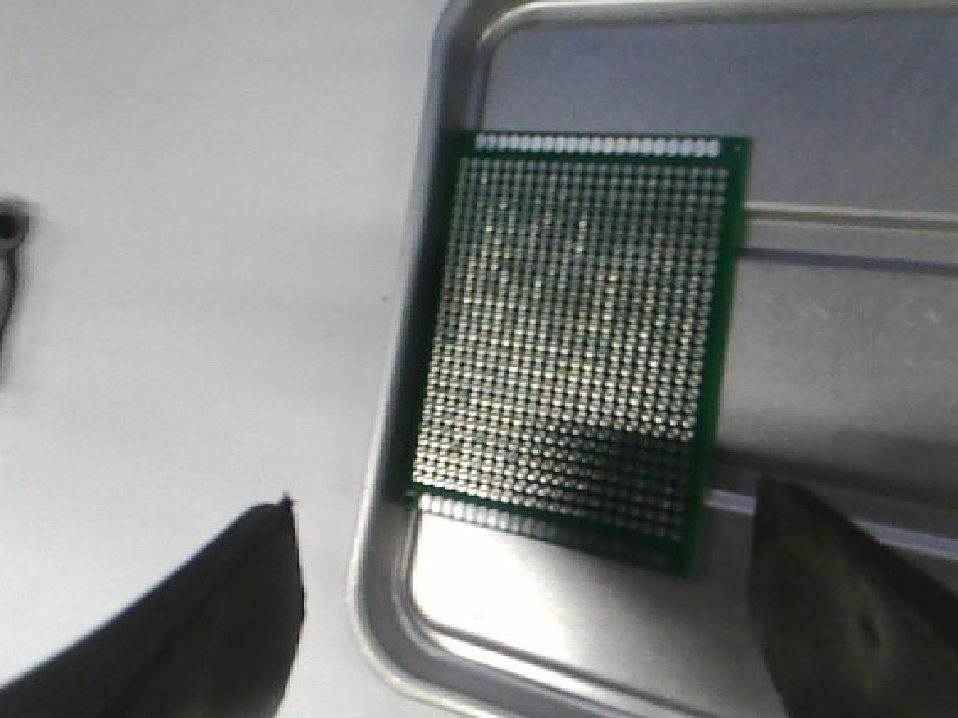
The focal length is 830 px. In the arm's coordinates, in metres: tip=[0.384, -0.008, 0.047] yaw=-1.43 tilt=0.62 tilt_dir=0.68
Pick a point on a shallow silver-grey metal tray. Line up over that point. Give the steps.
Shallow silver-grey metal tray: at (882, 69)
Where the gripper would land: (606, 532)
Error right in the image ≈ 0.054 m
Error up in the image ≈ 0.079 m
Image right, in the arm's axes = (cos(yaw), sin(yaw)) = (cos(-1.43), sin(-1.43)) = (0.140, -0.990)
Image up, in the arm's axes = (-sin(yaw), cos(yaw)) = (0.990, 0.140)
Move = error right × image right + error up × image up = 0.054 × (0.140, -0.990) + 0.079 × (0.990, 0.140) = (0.086, -0.042) m
Target = tip + move = (0.384, -0.008) + (0.086, -0.042) = (0.470, -0.050) m
Length of the move = √(0.086² + (-0.042)²) = 0.096 m
Lined up to begin with (within 0.02 m)? 0.096 ≥ 0.02, so no
